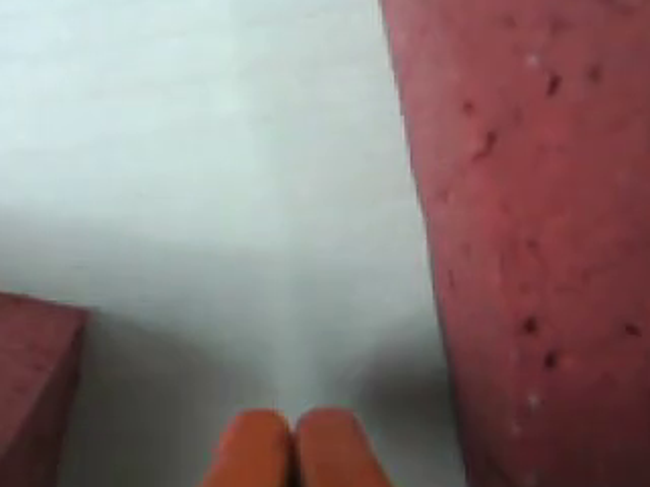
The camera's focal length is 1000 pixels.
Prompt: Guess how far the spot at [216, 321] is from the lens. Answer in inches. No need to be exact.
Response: About 6 inches.

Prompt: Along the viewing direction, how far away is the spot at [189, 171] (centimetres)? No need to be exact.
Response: About 14 centimetres.

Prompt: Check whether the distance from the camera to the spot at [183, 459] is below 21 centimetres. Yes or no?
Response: Yes.

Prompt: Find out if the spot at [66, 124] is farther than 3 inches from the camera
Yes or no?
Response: Yes.

